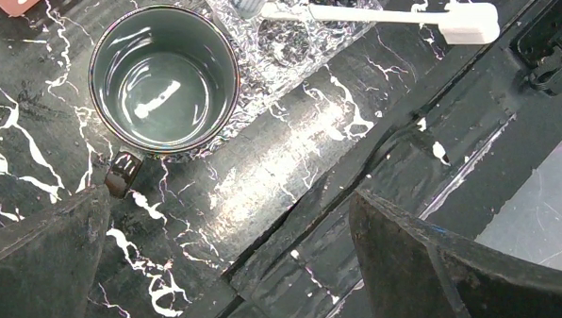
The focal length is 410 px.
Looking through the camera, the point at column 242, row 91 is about 33.8 centimetres away.
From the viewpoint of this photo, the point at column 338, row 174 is 37.3 centimetres away.
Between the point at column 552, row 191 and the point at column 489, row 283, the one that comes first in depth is the point at column 489, row 283.
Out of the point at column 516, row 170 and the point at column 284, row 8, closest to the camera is the point at column 284, row 8.
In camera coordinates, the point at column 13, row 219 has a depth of 28.8 centimetres.
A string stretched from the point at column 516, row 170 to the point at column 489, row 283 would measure 39.8 centimetres.
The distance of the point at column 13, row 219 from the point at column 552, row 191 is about 49.1 centimetres.
